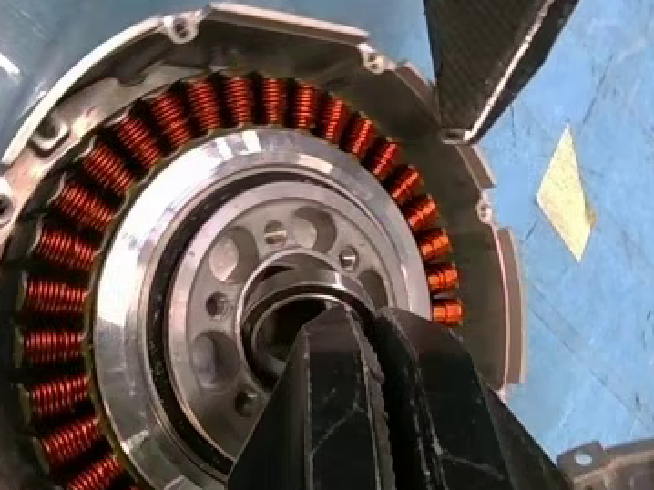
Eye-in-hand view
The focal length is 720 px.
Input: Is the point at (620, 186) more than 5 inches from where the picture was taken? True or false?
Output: true
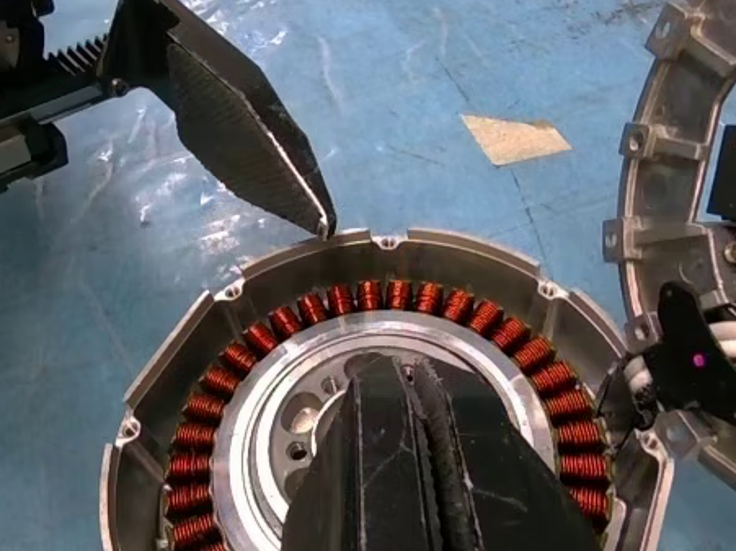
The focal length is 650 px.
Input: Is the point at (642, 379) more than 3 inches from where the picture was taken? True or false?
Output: true
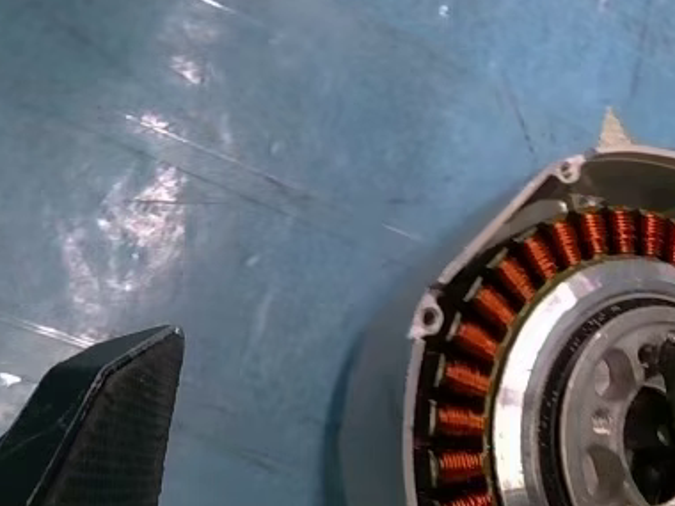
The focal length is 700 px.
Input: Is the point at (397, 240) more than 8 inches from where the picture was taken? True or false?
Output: false
